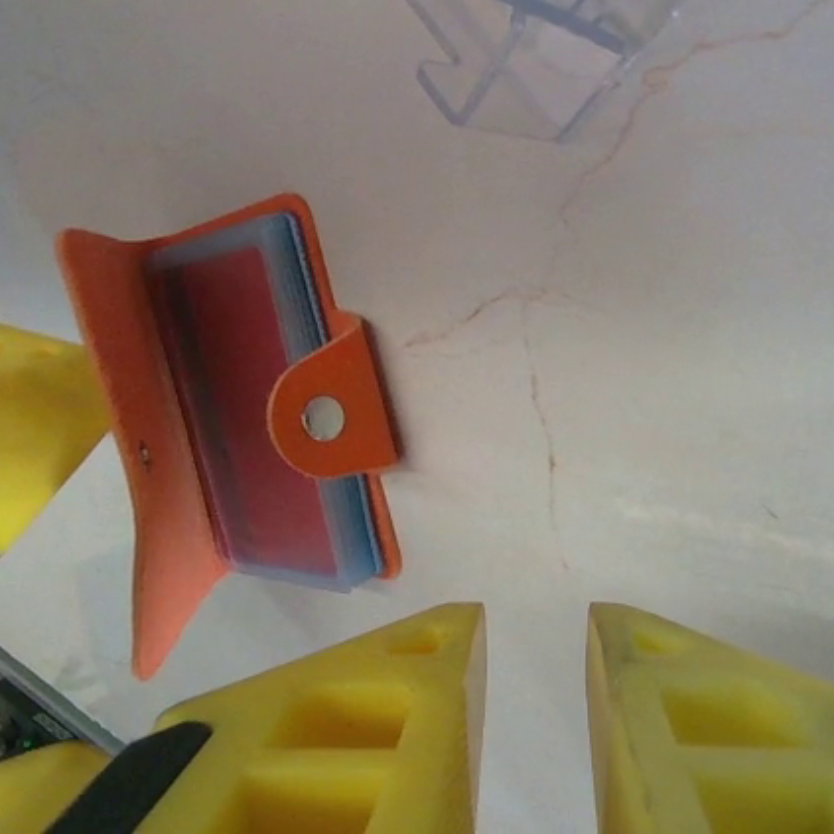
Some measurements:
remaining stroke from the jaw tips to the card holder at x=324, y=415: 0.079 m.
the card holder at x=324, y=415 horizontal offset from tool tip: Left 0.047 m.
